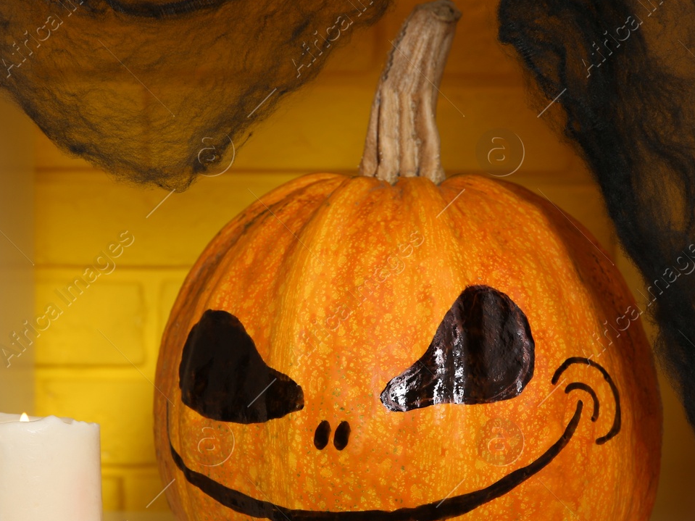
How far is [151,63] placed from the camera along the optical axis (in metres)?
0.67

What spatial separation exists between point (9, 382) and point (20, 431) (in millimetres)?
333

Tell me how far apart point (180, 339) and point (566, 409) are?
0.99ft

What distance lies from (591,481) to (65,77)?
0.48 meters

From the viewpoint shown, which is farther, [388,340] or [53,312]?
[53,312]

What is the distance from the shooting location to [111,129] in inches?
26.3

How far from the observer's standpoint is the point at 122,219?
1021 mm

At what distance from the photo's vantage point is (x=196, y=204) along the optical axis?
103 centimetres

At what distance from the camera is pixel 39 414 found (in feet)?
3.26

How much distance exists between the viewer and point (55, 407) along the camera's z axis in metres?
1.01

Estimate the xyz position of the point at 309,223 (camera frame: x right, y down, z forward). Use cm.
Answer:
(-3, -3, 68)

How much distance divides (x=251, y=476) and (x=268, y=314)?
0.38 ft

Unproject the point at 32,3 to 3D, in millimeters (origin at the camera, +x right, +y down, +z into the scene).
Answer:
(-228, -186, 653)

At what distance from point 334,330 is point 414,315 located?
0.18 feet

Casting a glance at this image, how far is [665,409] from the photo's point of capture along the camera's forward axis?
3.01 ft

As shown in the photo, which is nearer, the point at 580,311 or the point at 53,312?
the point at 580,311

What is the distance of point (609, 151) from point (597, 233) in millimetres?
459

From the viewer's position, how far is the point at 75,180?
1018 millimetres

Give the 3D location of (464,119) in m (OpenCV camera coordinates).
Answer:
(0.13, -0.16, 1.02)

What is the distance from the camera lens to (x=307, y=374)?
0.61 meters

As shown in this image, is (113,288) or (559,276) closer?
(559,276)
